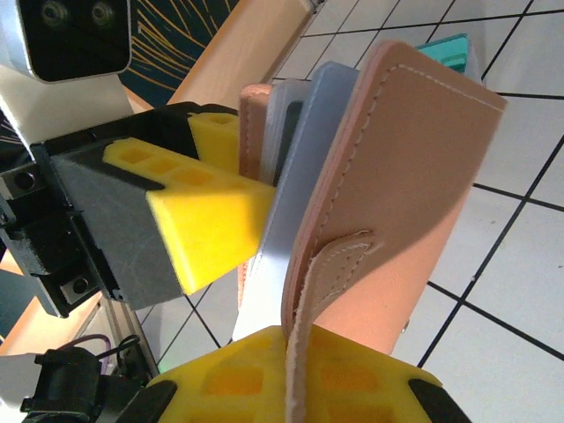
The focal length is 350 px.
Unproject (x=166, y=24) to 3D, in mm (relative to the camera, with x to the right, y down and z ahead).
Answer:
(-209, -345, 624)

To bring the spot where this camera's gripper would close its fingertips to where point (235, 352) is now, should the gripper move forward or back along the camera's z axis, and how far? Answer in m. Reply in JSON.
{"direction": "back", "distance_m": 0.019}

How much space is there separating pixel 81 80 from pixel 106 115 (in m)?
0.015

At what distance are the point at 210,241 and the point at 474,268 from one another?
262 millimetres

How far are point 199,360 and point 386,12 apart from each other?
0.600 m

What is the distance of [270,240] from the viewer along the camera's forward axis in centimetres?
10.2

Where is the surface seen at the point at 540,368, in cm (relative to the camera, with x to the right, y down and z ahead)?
(17.5, 10.4, 23.2)

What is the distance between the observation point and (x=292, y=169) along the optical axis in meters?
0.093

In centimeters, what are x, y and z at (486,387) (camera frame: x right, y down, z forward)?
(14.6, 12.3, 24.7)

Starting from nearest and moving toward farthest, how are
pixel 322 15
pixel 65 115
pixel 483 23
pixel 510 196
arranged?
1. pixel 65 115
2. pixel 510 196
3. pixel 483 23
4. pixel 322 15

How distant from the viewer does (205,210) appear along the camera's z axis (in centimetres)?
9.9

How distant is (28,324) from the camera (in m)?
0.661

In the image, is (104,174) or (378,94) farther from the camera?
(104,174)

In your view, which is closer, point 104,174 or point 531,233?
point 104,174

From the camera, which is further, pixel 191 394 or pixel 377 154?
pixel 377 154

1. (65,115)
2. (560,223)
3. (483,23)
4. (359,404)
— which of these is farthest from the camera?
(483,23)

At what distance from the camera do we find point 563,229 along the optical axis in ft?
0.852

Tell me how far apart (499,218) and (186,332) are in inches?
16.24

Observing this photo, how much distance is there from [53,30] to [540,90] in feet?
1.245

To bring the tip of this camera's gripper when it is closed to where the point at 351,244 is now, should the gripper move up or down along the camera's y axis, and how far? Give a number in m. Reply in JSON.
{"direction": "up", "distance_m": 0.026}

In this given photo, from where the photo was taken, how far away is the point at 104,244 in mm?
118

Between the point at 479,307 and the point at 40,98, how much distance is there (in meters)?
0.307

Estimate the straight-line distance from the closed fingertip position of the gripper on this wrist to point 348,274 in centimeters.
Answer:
3.0

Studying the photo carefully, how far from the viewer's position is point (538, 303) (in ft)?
0.817

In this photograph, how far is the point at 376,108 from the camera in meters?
0.080

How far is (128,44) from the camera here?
14.1cm

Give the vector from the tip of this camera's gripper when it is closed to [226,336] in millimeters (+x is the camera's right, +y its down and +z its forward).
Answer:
(-72, 118, 344)
